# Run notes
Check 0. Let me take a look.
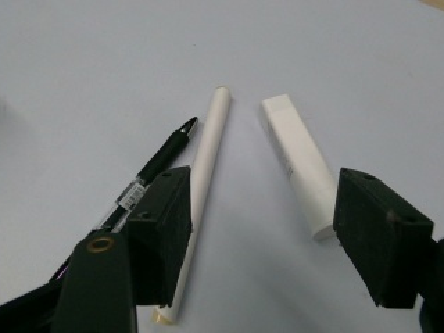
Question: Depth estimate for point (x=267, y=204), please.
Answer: That's 0.18 m.

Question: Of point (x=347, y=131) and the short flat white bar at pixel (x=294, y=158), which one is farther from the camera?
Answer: I think point (x=347, y=131).

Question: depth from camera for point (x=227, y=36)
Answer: Around 0.25 m.

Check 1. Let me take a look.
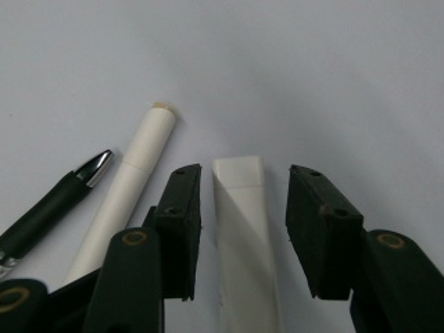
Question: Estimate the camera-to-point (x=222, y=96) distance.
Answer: It's roughly 0.14 m from the lens.

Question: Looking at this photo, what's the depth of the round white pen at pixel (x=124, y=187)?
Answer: It's 0.12 m away.

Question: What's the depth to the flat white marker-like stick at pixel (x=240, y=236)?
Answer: The depth is 0.09 m.

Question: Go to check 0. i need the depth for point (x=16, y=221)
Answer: 0.17 m from the camera.

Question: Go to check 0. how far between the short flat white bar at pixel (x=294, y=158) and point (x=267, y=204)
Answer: My estimate is 0.03 m.

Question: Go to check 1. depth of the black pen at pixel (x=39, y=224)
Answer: I'd estimate 0.12 m.

